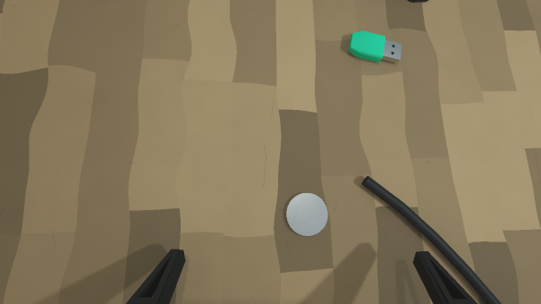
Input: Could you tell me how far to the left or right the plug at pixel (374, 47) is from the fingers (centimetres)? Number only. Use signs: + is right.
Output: 4.9
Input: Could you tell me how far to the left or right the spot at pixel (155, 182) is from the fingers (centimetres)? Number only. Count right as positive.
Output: -7.6
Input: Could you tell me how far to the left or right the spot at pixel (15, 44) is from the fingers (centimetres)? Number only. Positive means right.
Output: -16.1
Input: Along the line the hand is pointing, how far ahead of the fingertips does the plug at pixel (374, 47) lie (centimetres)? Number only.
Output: 8.9
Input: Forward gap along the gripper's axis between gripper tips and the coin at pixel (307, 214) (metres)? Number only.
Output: 0.024
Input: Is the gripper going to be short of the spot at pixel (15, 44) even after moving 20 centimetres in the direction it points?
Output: nope
